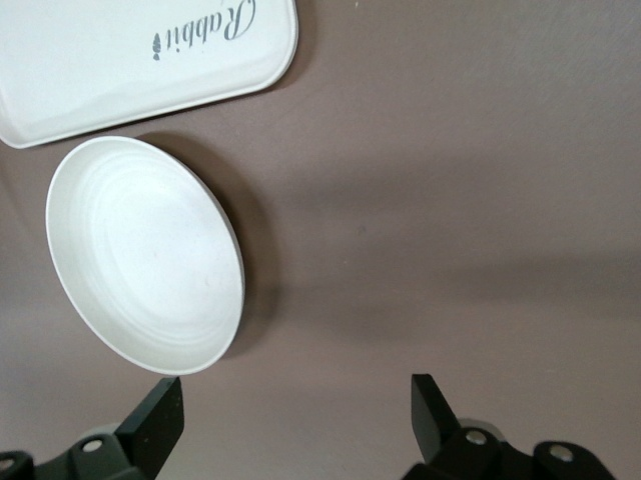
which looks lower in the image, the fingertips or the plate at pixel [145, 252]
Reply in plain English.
In the image, the fingertips appear lower than the plate at pixel [145, 252].
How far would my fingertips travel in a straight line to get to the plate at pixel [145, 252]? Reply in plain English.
That's about 9 inches.
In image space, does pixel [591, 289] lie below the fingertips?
No.
